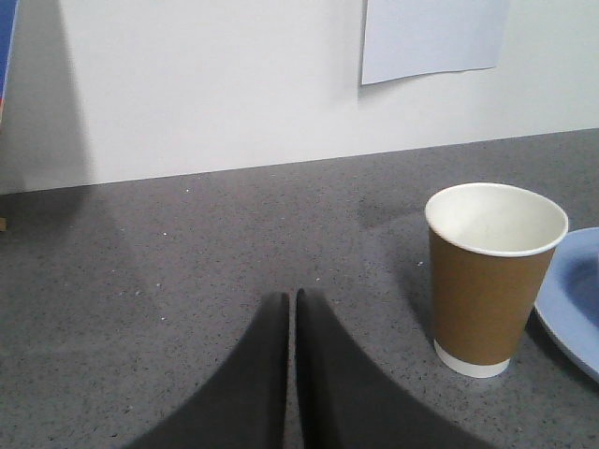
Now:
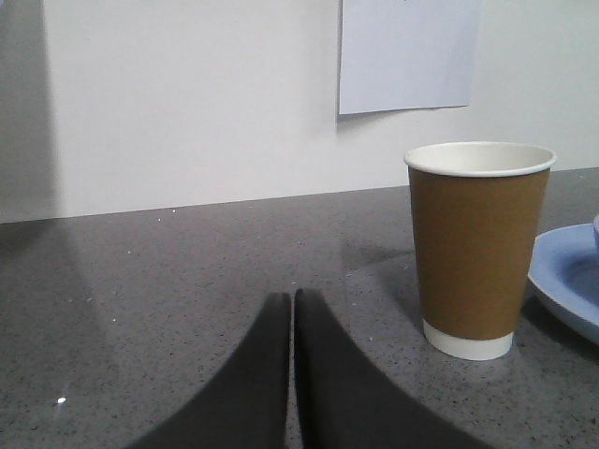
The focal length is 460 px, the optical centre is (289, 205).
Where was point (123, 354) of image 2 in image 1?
[178, 360]
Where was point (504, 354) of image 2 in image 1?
[501, 372]
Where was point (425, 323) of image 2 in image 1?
[436, 342]
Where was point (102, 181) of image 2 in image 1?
[130, 150]
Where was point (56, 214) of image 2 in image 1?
[90, 181]
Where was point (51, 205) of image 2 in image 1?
[84, 173]
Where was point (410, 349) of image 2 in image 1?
[421, 364]
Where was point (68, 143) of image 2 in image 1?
[95, 116]
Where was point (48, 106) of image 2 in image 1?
[71, 81]
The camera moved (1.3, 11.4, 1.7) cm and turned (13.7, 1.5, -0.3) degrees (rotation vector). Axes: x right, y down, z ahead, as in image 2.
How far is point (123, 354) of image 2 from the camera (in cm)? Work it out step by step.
Match in image 1: (178, 360)
Lens distortion: small
Without the rotation = (178, 360) rotated by (-13.7, -1.5, 0.3) degrees = (150, 497)
Disparity in y = 497 - 354 = 143 px
Pixels from centre = 497 - 205 = 292 px
Depth = (focal length * move down - pixels from centre * move ahead) / disparity = (460 * 11.4 - 292 * 1.7) / 143 = (5244 - 496.4) / 143 = 4747.6 / 143 = 33.2 cm
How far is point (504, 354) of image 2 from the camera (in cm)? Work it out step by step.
Match in image 1: (501, 372)
Lens distortion: small
Without the rotation = (501, 372) rotated by (-13.7, -1.5, 0.3) degrees = (511, 509)
Disparity in y = 509 - 354 = 155 px
Pixels from centre = 509 - 205 = 304 px
Depth = (focal length * move down - pixels from centre * move ahead) / disparity = (460 * 11.4 - 304 * 1.7) / 155 = (5244 - 516.8) / 155 = 4727.2 / 155 = 30.5 cm
